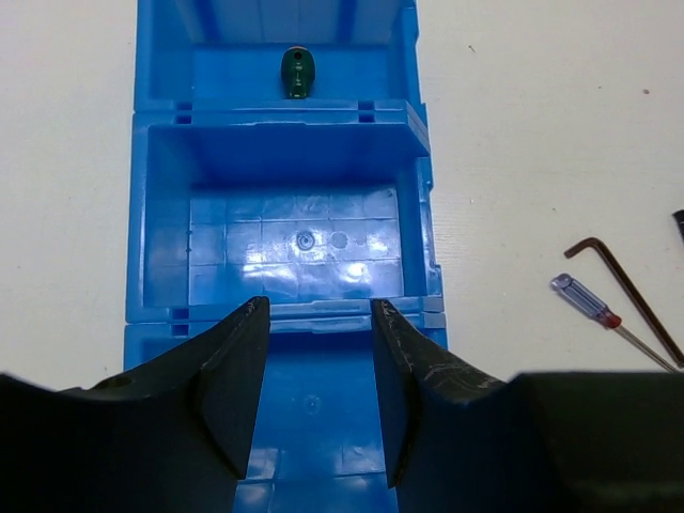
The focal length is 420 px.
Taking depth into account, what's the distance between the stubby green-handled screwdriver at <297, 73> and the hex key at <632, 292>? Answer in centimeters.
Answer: 40.1 cm.
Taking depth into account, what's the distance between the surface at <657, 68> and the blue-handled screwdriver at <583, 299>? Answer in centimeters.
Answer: 29.2 cm.
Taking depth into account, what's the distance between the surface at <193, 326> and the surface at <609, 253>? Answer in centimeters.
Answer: 40.9 cm.
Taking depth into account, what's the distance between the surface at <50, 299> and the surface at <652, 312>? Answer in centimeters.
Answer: 58.7 cm.
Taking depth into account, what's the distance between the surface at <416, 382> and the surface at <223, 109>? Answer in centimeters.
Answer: 28.5 cm.
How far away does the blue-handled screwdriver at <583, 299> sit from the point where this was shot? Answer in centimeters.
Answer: 41.0 cm.
